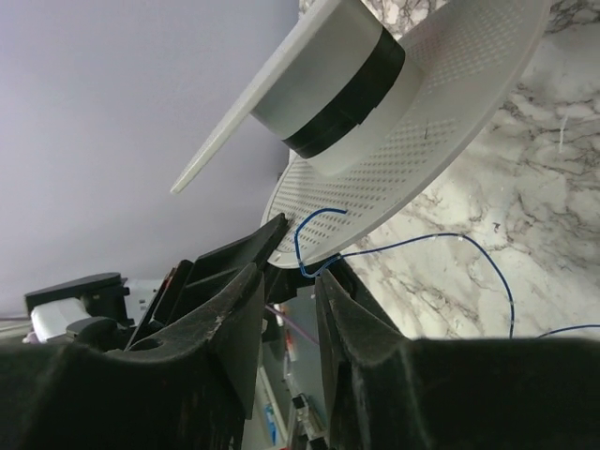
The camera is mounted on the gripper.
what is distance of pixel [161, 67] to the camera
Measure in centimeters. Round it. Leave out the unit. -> 66
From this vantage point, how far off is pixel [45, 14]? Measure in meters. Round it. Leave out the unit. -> 0.56
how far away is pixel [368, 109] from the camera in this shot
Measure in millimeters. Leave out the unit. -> 184
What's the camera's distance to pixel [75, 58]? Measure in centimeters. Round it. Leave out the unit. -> 61
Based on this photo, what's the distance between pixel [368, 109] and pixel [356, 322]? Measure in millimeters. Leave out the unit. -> 128
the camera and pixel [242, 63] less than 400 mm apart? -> nope
